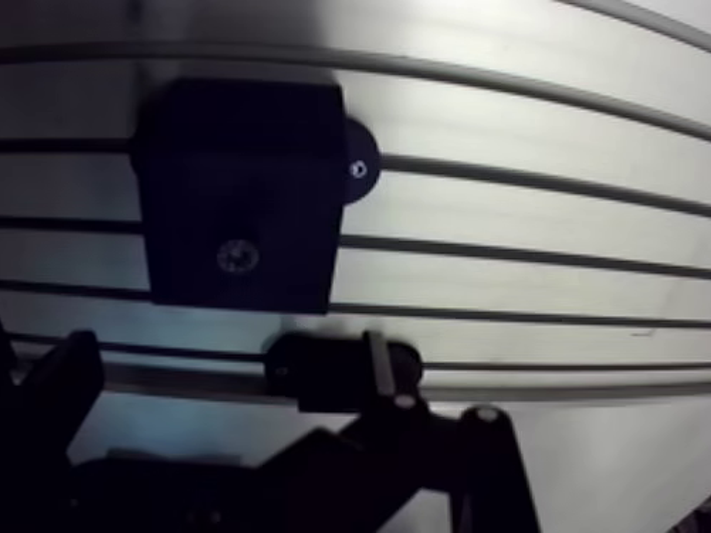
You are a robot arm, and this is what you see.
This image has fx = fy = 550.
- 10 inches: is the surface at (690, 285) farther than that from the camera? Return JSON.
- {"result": true}
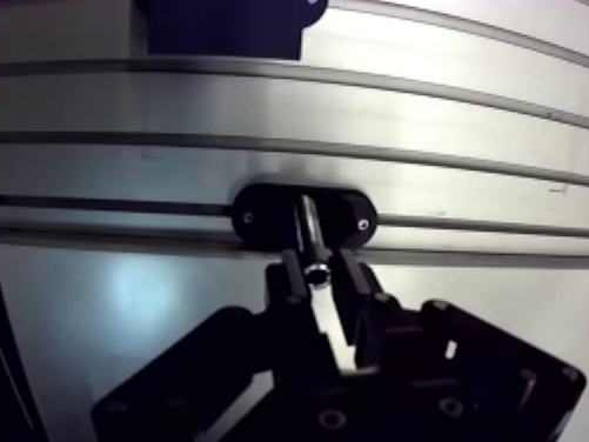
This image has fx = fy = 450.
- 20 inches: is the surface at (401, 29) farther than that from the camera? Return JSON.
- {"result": false}
